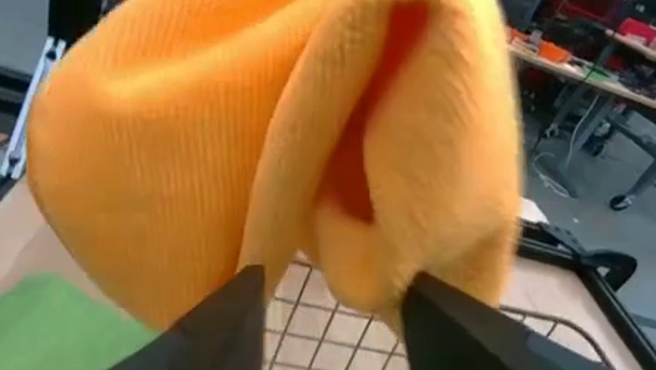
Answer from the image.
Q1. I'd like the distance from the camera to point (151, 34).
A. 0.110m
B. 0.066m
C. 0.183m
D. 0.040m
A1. A

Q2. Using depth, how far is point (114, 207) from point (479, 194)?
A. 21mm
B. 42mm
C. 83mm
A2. C

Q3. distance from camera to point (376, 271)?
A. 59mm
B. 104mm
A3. B

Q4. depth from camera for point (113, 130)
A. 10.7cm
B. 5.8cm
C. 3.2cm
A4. A

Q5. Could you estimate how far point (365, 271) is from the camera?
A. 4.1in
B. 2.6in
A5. A

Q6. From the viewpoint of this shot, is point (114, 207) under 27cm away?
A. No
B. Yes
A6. B

